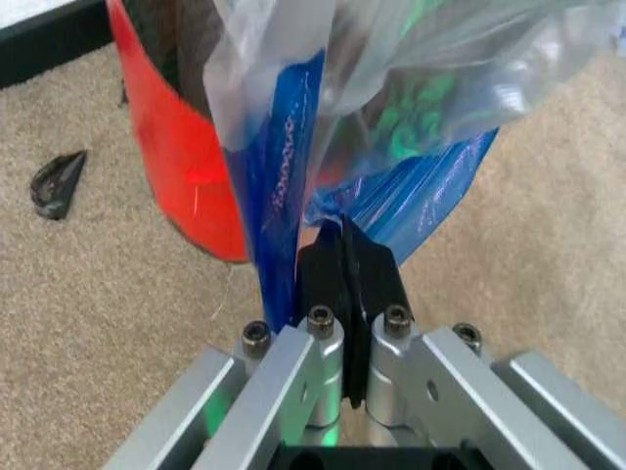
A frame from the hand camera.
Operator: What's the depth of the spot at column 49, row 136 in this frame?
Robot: Looks like 14.6 inches.
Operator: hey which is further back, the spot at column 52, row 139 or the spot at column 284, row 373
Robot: Looks like the spot at column 52, row 139.
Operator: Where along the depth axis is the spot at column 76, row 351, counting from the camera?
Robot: Depth: 12.4 inches.
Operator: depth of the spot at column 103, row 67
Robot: It's 16.3 inches away.
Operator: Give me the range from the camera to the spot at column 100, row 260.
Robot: Roughly 13.5 inches.
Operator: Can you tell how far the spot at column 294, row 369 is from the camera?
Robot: I'd say 2.8 inches.
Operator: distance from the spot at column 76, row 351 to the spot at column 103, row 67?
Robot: Close to 10.8 inches.
